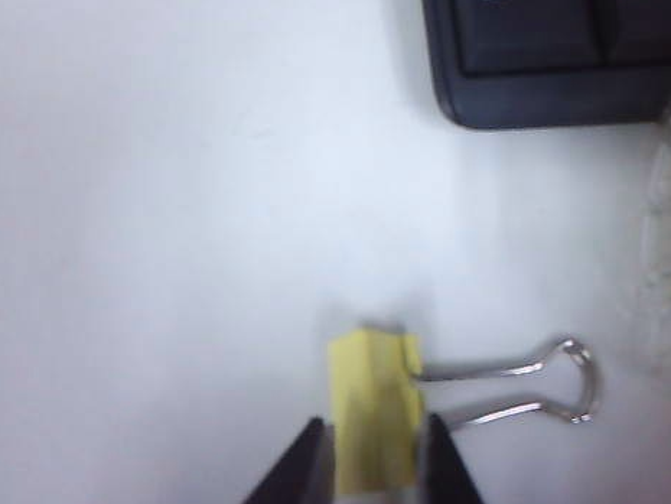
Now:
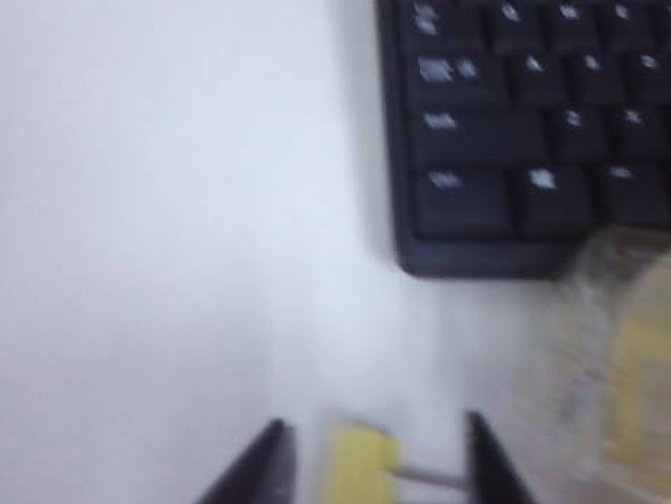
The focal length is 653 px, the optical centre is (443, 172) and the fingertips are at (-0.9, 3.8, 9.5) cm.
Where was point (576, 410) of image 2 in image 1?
out of view
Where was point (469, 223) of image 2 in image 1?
[535, 48]
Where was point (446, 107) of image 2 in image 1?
out of view
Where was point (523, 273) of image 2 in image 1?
[613, 113]
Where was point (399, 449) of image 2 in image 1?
[426, 345]
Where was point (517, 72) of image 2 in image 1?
out of view
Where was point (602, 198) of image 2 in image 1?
out of view
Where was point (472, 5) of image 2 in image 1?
out of view
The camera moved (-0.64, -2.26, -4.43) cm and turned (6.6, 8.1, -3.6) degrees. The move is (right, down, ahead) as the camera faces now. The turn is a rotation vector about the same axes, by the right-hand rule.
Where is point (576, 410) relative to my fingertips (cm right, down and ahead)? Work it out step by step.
In image 1: out of view, so can't triangulate
Estimated depth ≈ 13.6 cm
Right of the camera = (x - centre x) × depth / focal length = (576 - 443) × 13.6 / 653 = 2.8 cm
Down from the camera = (y - centre y) × depth / focal length = (410 - 172) × 13.6 / 653 = 5.0 cm
Offset = (right, down, depth) - fingertips = (2.8, 5.0, 13.6) - (-0.9, 3.8, 9.5) = (3.7, 1.2, 4.1) cm
Between the fingers? no
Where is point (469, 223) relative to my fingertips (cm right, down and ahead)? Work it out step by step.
In image 1: (535, 48)
Lens distortion: small
With the camera's turn undone = (535, 48) rotated by (-6.6, -8.1, 3.6) degrees = (446, 129)
Shift in y = 129 - 223 = -94 px
Pixels from centre = 129 - 172 = -43 px
Depth = (focal length × move down - pixels from centre × move ahead) / shift = (653 × (-2.26) - (-43) × (-4.43)) / (-94) = (-1475.78 - 190.49) / (-94) = -1666.27 / (-94) = 17.7 cm
Right of the camera = (x - centre x) × depth / focal length = (469 - 443) × 17.7 / 653 = 0.7 cm
Down from the camera = (y - centre y) × depth / focal length = (223 - 172) × 17.7 / 653 = 1.4 cm
Offset = (right, down, depth) - fingertips = (0.7, 1.4, 17.7) - (-0.9, 3.8, 9.5) = (1.6, -2.4, 8.2) cm
Between the fingers? no
